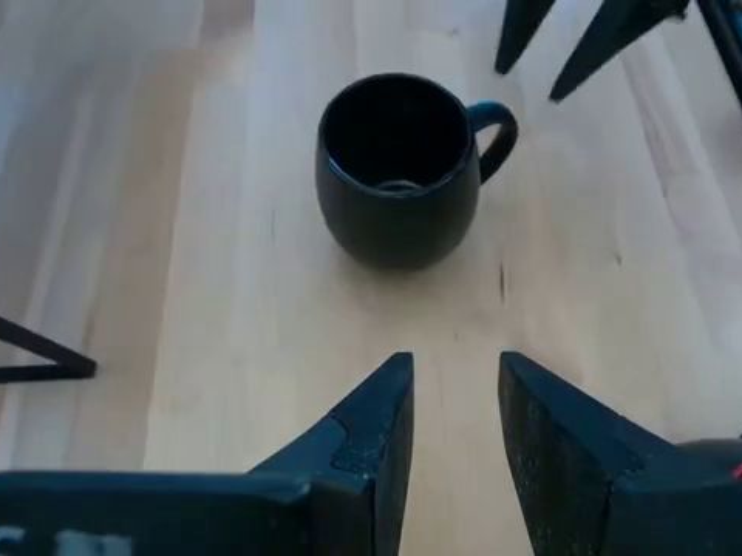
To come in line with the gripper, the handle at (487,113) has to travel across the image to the left.
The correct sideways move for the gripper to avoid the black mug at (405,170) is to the right.
